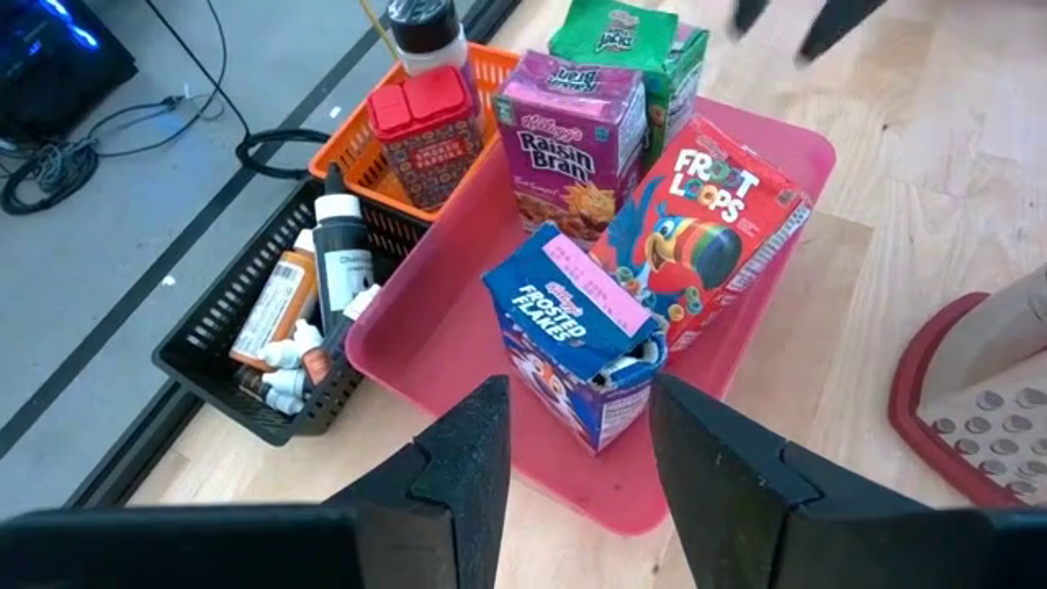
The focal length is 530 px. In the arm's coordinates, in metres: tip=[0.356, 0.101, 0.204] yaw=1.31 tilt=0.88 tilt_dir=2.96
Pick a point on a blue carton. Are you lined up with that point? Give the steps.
Blue carton: at (581, 334)
Where the gripper would land if it went straight down: (583, 511)
Gap right in the image ≈ 0.003 m
Gap up in the image ≈ 0.057 m
Image right, in the arm's axes = (cos(yaw), sin(yaw)) = (cos(1.31), sin(1.31)) = (0.258, 0.966)
Image up, in the arm's axes = (-sin(yaw), cos(yaw)) = (-0.966, 0.258)
Move = gap right × image right + gap up × image up = 0.003 × (0.258, 0.966) + 0.057 × (-0.966, 0.258) = (-0.054, 0.018) m
New position = tip + move = (0.356, 0.101) + (-0.054, 0.018) = (0.302, 0.119) m
Length of the move = √((-0.054)² + 0.018²) = 0.057 m
Lined up (within 0.02 m)? 0.057 ≥ 0.02, so no
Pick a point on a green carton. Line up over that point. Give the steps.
Green carton: at (622, 41)
Where the gripper would land if it went straight down: (583, 511)
Gap right in the image ≈ 0.033 m
Gap up in the image ≈ 0.225 m
Image right, in the arm's axes = (cos(yaw), sin(yaw)) = (cos(1.31), sin(1.31)) = (0.258, 0.966)
Image up, in the arm's axes = (-sin(yaw), cos(yaw)) = (-0.966, 0.258)
Move = gap right × image right + gap up × image up = 0.033 × (0.258, 0.966) + 0.225 × (-0.966, 0.258) = (-0.209, 0.090) m
New position = tip + move = (0.356, 0.101) + (-0.209, 0.090) = (0.147, 0.191) m
Length of the move = √((-0.209)² + 0.090²) = 0.228 m
Lined up to begin with (within 0.02 m)? 0.228 ≥ 0.02, so no
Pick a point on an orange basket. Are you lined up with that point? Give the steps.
Orange basket: at (363, 162)
Where the gripper would land if it went straight down: (583, 511)
Gap right in the image ≈ -0.150 m
Gap up in the image ≈ 0.250 m
Image right, in the arm's axes = (cos(yaw), sin(yaw)) = (cos(1.31), sin(1.31)) = (0.258, 0.966)
Image up, in the arm's axes = (-sin(yaw), cos(yaw)) = (-0.966, 0.258)
Move = gap right × image right + gap up × image up = -0.150 × (0.258, 0.966) + 0.250 × (-0.966, 0.258) = (-0.280, -0.080) m
New position = tip + move = (0.356, 0.101) + (-0.280, -0.080) = (0.076, 0.021) m
Length of the move = √((-0.280)² + (-0.080)²) = 0.291 m
Lined up (within 0.02 m)? 0.291 ≥ 0.02, so no
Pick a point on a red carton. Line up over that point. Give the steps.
Red carton: at (712, 231)
Where the gripper would land if it went straight down: (583, 511)
Gap right in the image ≈ 0.073 m
Gap up in the image ≈ 0.129 m
Image right, in the arm's axes = (cos(yaw), sin(yaw)) = (cos(1.31), sin(1.31)) = (0.258, 0.966)
Image up, in the arm's axes = (-sin(yaw), cos(yaw)) = (-0.966, 0.258)
Move = gap right × image right + gap up × image up = 0.073 × (0.258, 0.966) + 0.129 × (-0.966, 0.258) = (-0.106, 0.104) m
New position = tip + move = (0.356, 0.101) + (-0.106, 0.104) = (0.250, 0.205) m
Length of the move = √((-0.106)² + 0.104²) = 0.148 m
Lined up to begin with (within 0.02 m)? 0.148 ≥ 0.02, so no
